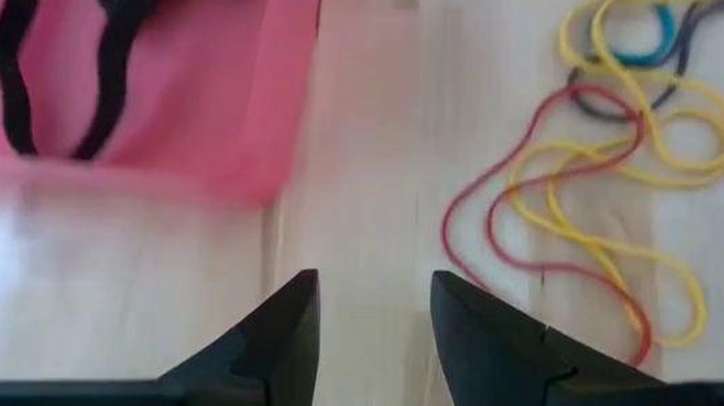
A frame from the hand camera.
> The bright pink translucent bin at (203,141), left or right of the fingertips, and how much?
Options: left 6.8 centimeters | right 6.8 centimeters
left 6.8 centimeters
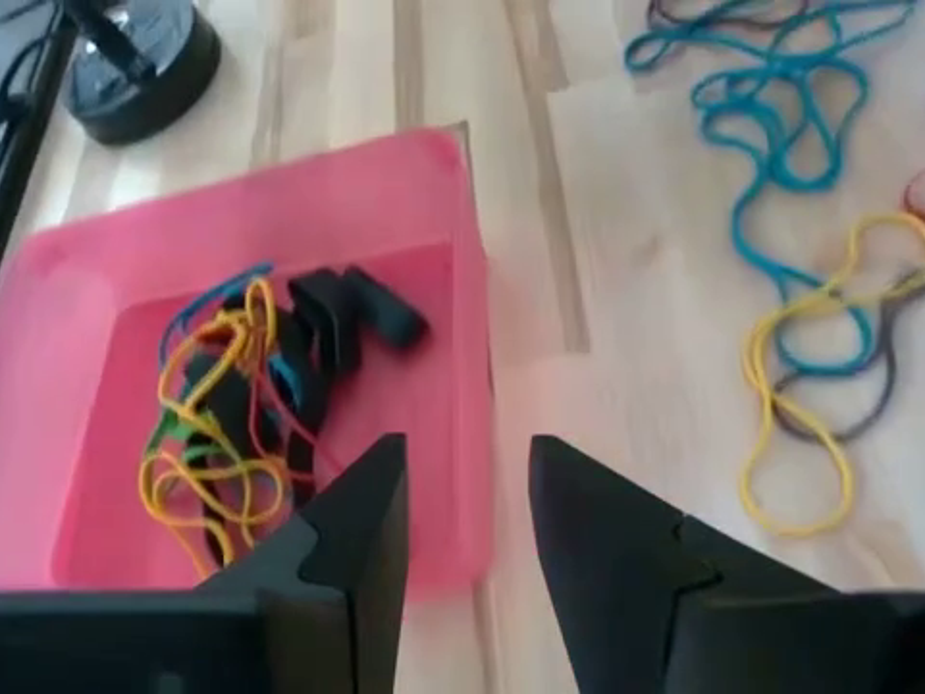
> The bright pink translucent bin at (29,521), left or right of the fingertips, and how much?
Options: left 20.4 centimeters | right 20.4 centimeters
left 20.4 centimeters
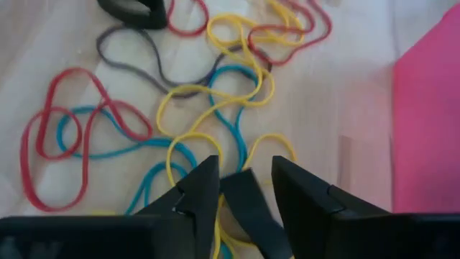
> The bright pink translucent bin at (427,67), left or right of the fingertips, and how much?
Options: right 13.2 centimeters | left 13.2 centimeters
right 13.2 centimeters
